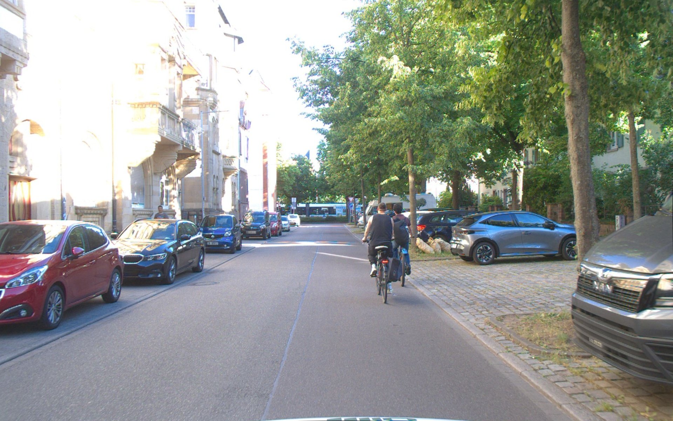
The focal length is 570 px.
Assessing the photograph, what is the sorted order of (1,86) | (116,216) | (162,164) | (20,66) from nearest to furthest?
1. (20,66)
2. (1,86)
3. (116,216)
4. (162,164)

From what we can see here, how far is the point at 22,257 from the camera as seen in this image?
8158 millimetres

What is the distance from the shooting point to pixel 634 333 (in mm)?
4229

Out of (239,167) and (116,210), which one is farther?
(239,167)

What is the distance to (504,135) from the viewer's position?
105ft

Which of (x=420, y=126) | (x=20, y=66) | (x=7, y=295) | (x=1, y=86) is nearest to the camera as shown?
(x=7, y=295)

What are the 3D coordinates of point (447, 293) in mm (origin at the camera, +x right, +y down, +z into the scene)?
(2069, 1628, 11146)

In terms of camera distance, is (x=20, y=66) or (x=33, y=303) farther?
(x=20, y=66)

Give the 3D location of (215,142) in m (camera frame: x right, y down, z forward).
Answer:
(-8.32, -4.02, 37.06)

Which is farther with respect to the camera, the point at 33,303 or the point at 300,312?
the point at 300,312

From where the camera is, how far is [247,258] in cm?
2161

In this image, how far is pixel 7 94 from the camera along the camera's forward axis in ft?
43.0

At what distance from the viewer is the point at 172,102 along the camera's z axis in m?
22.7

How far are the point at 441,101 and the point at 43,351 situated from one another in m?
15.6

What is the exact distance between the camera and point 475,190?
68.3 metres

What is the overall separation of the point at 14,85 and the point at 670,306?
14484mm

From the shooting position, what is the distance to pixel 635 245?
4660 millimetres

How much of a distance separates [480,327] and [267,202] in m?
63.8

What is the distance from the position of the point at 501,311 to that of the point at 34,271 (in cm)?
693

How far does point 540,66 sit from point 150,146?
15.2 m

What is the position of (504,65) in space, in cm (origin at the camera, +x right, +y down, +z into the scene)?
(278, -230, 965)

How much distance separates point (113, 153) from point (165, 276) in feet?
28.1

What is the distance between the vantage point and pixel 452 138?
16.3 meters
